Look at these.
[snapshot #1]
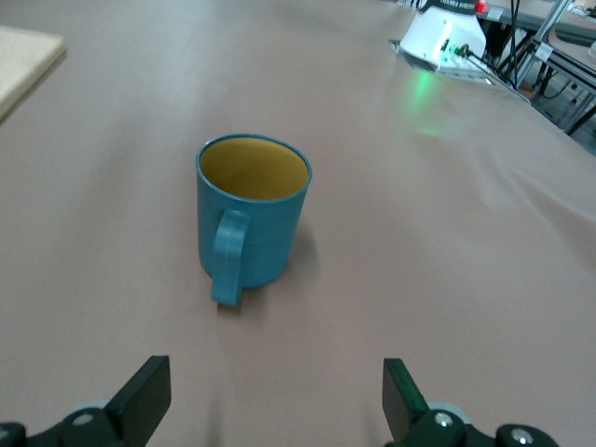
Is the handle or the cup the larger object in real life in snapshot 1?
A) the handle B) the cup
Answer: B
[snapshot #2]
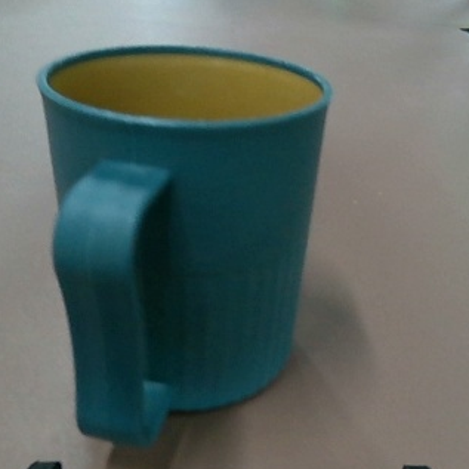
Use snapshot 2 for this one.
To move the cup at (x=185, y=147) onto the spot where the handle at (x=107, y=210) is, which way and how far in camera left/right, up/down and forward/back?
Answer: 1.5 centimeters to the left, 1.5 centimeters down, 1.0 centimeters back
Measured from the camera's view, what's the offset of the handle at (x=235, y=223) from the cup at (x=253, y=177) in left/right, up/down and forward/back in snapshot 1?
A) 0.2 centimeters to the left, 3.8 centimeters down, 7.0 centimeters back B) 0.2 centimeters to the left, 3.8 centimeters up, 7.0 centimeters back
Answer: A
